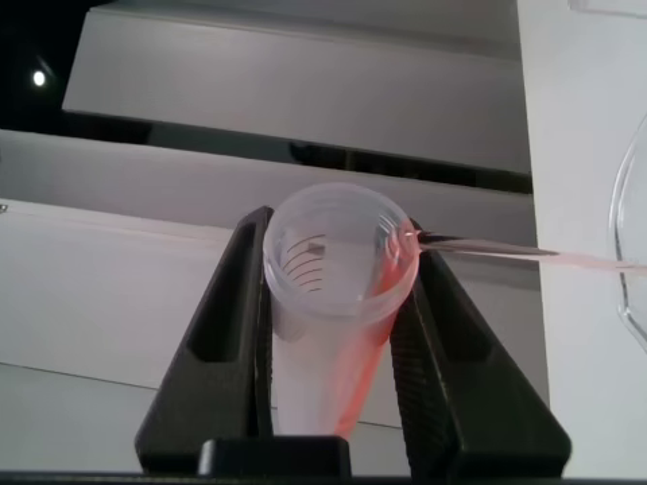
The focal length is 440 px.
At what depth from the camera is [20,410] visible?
0.99 m

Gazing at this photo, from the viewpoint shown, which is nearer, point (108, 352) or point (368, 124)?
point (108, 352)

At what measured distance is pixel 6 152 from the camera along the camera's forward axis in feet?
3.54

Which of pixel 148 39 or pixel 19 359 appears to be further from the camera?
pixel 148 39

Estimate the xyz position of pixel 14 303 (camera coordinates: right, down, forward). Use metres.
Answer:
(-0.724, 0.144, 0.953)

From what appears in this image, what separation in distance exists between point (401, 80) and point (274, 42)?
0.47 metres

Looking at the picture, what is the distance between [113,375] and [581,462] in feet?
3.39

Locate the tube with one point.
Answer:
(334,297)

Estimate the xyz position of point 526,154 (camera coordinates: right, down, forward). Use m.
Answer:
(0.694, -0.304, 1.562)

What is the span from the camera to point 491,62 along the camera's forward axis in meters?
1.60

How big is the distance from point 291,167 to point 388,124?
591 millimetres

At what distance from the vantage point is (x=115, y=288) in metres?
0.94

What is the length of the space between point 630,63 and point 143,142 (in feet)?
5.06

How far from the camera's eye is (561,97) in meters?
0.36

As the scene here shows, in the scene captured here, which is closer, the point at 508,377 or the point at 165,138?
the point at 508,377

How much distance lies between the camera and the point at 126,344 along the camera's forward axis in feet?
3.27

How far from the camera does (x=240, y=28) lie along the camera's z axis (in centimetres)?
154.2

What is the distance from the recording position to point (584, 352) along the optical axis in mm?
286
